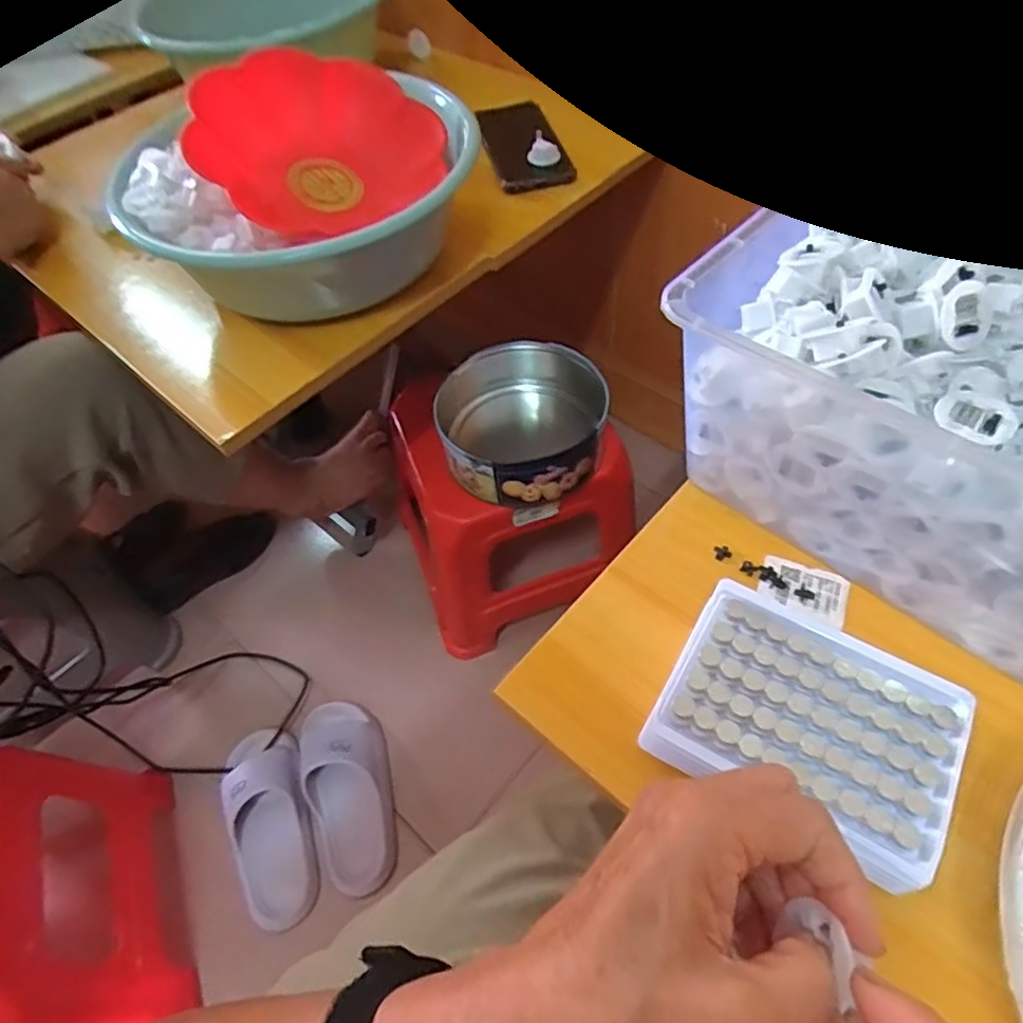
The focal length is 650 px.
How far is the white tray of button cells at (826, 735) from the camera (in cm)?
32.8
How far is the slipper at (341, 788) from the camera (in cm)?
80.2
